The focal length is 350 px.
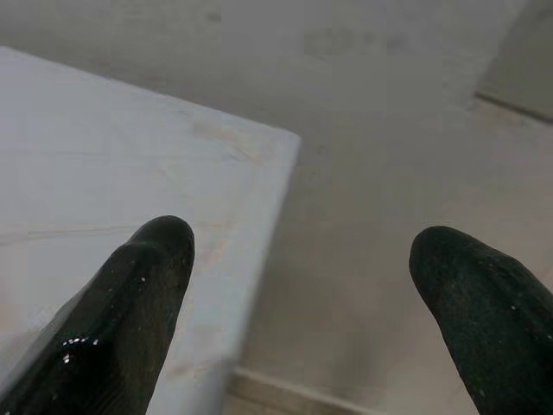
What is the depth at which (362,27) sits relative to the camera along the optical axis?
0.50 metres

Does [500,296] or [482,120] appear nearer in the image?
[500,296]

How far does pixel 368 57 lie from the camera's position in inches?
20.25

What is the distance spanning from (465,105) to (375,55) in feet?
0.51

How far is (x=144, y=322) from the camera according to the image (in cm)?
6.7

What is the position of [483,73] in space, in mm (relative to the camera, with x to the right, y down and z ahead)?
(289, -188, 503)

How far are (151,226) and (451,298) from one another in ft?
0.25

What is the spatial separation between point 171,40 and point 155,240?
1.786 feet

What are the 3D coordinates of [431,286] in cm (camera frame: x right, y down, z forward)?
(3.9, 2.2, 9.2)

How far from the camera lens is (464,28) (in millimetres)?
484

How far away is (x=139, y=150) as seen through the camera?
0.30m

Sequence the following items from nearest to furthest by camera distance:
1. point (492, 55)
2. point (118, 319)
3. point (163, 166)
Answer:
point (118, 319) → point (163, 166) → point (492, 55)

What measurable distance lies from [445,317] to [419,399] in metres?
0.89

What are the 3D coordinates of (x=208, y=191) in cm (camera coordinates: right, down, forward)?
(-5.7, -1.0, 27.2)

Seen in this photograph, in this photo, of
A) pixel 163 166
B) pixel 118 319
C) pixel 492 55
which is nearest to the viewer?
pixel 118 319

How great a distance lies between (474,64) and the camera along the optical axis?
500 millimetres

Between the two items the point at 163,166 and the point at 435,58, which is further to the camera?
the point at 435,58

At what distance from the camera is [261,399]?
85.7 cm

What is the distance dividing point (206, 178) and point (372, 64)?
0.35 m

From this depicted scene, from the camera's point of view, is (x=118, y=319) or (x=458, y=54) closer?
(x=118, y=319)

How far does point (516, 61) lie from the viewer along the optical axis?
19.39 inches

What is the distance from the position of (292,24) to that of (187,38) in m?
0.16

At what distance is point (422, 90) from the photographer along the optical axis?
1.716ft
